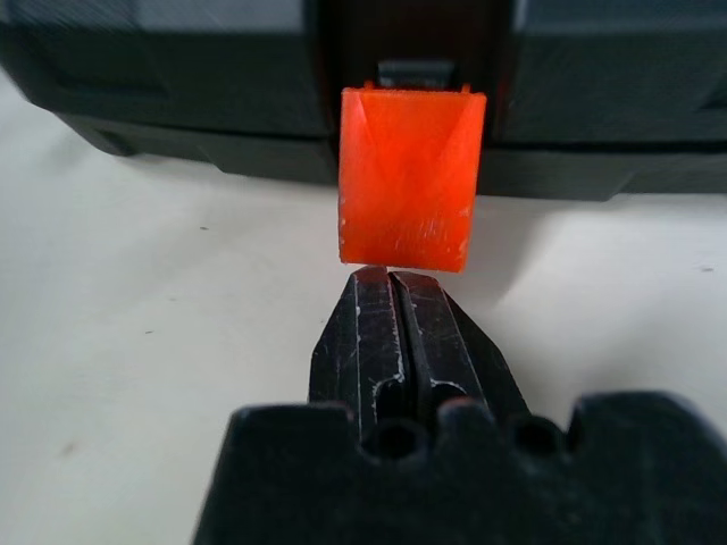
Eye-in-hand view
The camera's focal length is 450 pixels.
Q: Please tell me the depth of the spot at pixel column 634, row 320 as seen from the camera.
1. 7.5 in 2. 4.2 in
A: 2
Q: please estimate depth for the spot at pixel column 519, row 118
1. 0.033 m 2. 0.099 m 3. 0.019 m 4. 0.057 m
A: 2
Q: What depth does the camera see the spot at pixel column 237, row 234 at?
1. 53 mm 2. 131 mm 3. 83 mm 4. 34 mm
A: 2
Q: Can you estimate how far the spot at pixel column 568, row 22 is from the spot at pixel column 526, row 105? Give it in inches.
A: 0.7 in
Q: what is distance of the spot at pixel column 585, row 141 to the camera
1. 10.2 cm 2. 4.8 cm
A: 1
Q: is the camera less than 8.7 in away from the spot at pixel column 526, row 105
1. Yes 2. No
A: 1
